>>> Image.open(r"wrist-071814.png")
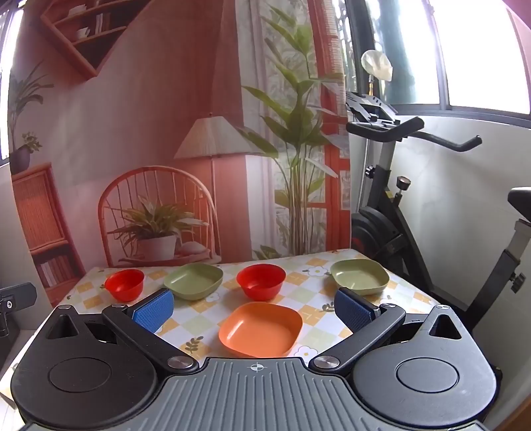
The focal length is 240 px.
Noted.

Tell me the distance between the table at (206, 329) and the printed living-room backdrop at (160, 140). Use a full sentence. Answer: The estimated distance from the printed living-room backdrop at (160, 140) to the table at (206, 329) is 0.560m.
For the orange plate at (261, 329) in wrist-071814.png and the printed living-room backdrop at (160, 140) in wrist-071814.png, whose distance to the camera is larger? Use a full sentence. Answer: Comparing how far the orange plate at (261, 329) in wrist-071814.png and the printed living-room backdrop at (160, 140) in wrist-071814.png are from the camera, the farther is the printed living-room backdrop.
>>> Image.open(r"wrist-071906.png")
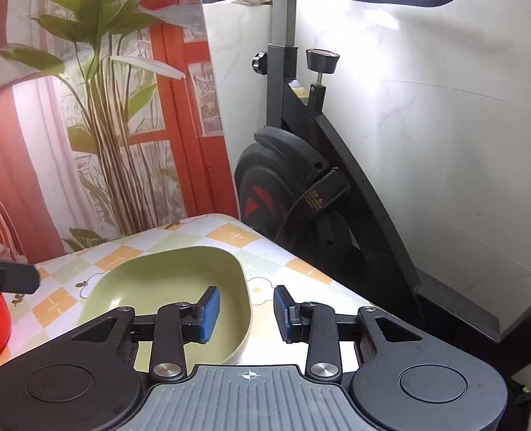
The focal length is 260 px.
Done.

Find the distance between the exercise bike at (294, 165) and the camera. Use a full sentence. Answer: From the lens, the exercise bike at (294, 165) is about 0.500m away.
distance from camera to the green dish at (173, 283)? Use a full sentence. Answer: Relative to the camera, the green dish at (173, 283) sits at a depth of 0.250m.
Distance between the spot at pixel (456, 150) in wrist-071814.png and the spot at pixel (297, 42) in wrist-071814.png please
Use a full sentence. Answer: The spot at pixel (456, 150) in wrist-071814.png and the spot at pixel (297, 42) in wrist-071814.png are 0.705m apart.
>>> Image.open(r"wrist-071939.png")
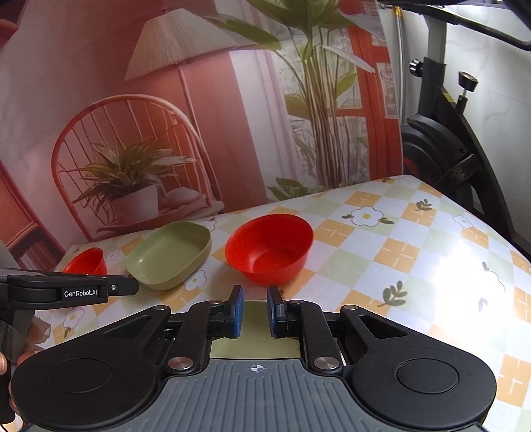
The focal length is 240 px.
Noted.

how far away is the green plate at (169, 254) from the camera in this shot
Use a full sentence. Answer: The green plate at (169, 254) has a depth from the camera of 0.438m.
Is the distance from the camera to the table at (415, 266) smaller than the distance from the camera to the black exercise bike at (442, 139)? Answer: Yes.
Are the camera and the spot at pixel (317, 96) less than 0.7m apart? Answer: Yes.
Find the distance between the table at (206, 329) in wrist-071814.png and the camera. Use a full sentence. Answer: The photo places the table at (206, 329) in wrist-071814.png at a depth of 0.493m.
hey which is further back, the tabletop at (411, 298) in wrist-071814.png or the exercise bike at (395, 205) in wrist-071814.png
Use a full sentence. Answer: Ranking the tabletop at (411, 298) in wrist-071814.png and the exercise bike at (395, 205) in wrist-071814.png by depth, the farther comes out as the exercise bike.
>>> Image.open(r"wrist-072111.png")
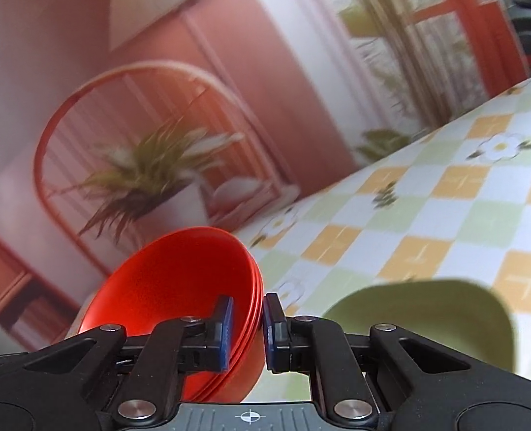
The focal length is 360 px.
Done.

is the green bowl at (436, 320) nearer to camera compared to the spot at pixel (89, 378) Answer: No.
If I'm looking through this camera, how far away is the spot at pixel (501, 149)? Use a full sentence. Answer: Relative to the camera, the spot at pixel (501, 149) sits at a depth of 0.353m.
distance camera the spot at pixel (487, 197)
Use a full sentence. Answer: The spot at pixel (487, 197) lies at roughly 0.317m from the camera.
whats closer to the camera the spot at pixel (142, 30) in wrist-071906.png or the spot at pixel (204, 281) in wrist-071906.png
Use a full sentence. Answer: Comparing how far the spot at pixel (142, 30) in wrist-071906.png and the spot at pixel (204, 281) in wrist-071906.png are from the camera, the nearer is the spot at pixel (204, 281) in wrist-071906.png.
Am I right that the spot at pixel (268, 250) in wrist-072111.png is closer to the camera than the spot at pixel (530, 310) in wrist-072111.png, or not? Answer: No.
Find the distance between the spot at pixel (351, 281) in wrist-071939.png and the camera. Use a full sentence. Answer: From where the picture was taken, the spot at pixel (351, 281) in wrist-071939.png is about 0.296m away.
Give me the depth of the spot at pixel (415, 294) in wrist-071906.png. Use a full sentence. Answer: The spot at pixel (415, 294) in wrist-071906.png lies at roughly 0.347m from the camera.
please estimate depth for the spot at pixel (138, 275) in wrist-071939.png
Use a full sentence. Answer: The distance from the camera to the spot at pixel (138, 275) in wrist-071939.png is 0.399m.
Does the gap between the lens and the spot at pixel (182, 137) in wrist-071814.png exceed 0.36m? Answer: Yes.
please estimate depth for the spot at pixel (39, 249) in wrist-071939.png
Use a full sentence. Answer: The spot at pixel (39, 249) in wrist-071939.png lies at roughly 0.591m from the camera.
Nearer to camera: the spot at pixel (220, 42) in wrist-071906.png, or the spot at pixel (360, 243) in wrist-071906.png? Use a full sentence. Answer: Of the spot at pixel (220, 42) in wrist-071906.png and the spot at pixel (360, 243) in wrist-071906.png, the shallower in depth is the spot at pixel (360, 243) in wrist-071906.png.
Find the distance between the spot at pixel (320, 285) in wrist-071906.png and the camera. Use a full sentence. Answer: The photo places the spot at pixel (320, 285) in wrist-071906.png at a depth of 0.269m.
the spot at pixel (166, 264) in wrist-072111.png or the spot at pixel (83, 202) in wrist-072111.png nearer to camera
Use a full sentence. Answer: When the spot at pixel (166, 264) in wrist-072111.png and the spot at pixel (83, 202) in wrist-072111.png are compared by distance to the camera, the closer is the spot at pixel (166, 264) in wrist-072111.png.
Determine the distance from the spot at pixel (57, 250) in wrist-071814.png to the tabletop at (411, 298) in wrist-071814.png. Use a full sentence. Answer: Measured point to point, the spot at pixel (57, 250) in wrist-071814.png and the tabletop at (411, 298) in wrist-071814.png are 1.151m apart.
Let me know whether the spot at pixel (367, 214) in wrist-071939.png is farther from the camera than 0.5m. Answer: No.
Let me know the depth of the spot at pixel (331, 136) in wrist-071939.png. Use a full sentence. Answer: The spot at pixel (331, 136) in wrist-071939.png sits 0.555m from the camera.
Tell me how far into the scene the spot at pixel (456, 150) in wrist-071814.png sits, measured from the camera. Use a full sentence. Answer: The spot at pixel (456, 150) in wrist-071814.png lies at roughly 0.658m from the camera.
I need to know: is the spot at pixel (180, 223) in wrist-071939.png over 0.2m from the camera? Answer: Yes.
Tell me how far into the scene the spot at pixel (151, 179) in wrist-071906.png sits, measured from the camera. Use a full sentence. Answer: Seen from the camera, the spot at pixel (151, 179) in wrist-071906.png lies at a depth of 0.480m.
